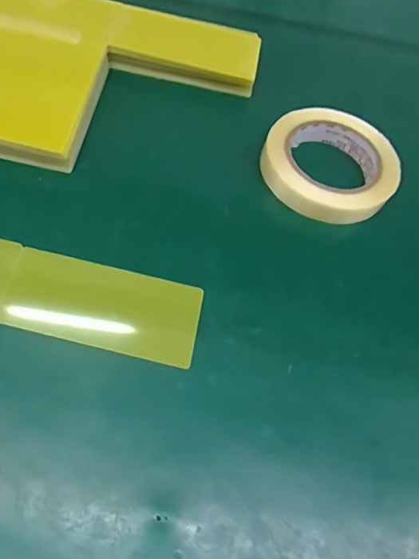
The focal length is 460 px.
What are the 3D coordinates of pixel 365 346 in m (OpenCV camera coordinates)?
(0.112, 0.052, 0.361)

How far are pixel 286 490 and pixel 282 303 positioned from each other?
0.136 m

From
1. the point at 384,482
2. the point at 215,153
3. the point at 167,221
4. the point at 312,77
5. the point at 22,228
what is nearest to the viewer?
the point at 384,482

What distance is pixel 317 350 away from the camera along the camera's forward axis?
1.150 feet

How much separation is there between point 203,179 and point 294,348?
17.1cm

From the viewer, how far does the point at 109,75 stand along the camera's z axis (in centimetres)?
46.1

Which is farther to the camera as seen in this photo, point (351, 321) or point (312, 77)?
point (312, 77)

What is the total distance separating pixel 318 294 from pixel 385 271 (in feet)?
0.214

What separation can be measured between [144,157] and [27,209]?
4.72 inches

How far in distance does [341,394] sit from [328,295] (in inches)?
3.14

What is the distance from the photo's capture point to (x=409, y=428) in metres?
0.332

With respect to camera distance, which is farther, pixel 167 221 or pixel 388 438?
pixel 167 221

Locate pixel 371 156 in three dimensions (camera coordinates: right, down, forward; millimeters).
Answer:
(139, -108, 446)

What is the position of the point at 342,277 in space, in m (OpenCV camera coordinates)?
(0.102, 0.000, 0.390)

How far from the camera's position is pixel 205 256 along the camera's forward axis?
37.2 centimetres

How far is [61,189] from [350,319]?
0.253m

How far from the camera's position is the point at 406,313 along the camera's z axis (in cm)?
38.4

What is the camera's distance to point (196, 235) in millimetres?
381

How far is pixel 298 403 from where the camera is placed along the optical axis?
0.326m

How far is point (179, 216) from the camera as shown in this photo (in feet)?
1.276

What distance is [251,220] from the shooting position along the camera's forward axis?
40.4cm

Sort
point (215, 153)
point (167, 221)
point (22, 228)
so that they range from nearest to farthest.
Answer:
point (22, 228), point (167, 221), point (215, 153)

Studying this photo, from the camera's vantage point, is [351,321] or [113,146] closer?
[351,321]
